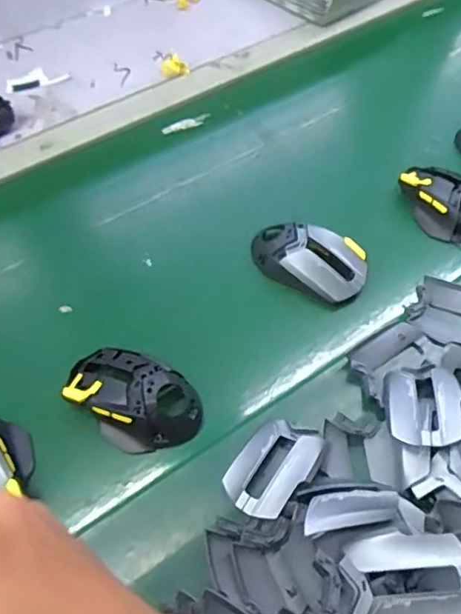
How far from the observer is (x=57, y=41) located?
78.7cm

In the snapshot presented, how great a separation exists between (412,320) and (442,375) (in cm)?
6.3

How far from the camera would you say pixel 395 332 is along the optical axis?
1.605 feet

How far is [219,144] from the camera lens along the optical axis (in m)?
0.726

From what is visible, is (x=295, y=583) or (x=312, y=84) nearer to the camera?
(x=295, y=583)

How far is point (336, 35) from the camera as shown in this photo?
2.523ft

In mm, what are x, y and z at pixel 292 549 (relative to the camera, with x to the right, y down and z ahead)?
(44, 173, 398)

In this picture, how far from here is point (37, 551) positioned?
0.183 metres

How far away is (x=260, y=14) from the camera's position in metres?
0.832

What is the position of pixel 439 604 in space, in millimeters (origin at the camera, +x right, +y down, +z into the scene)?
(126, 179, 336)

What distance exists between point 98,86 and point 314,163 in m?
0.355

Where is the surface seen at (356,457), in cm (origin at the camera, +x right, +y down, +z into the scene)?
(10.1, 12.0, 44.2)

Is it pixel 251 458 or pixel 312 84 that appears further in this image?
pixel 312 84

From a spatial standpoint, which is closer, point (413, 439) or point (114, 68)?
point (413, 439)

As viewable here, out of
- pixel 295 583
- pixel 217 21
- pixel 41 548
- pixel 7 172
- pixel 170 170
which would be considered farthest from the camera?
pixel 217 21

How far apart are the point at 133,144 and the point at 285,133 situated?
0.238 m

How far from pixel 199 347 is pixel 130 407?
56.8 cm

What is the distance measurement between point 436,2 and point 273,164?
1.269 ft

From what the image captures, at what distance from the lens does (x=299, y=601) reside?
385 mm

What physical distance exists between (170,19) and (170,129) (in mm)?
241

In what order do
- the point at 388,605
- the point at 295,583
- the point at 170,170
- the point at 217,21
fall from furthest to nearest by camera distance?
the point at 217,21 > the point at 170,170 > the point at 295,583 > the point at 388,605

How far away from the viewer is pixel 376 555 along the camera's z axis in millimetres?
364

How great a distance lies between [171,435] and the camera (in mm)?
455
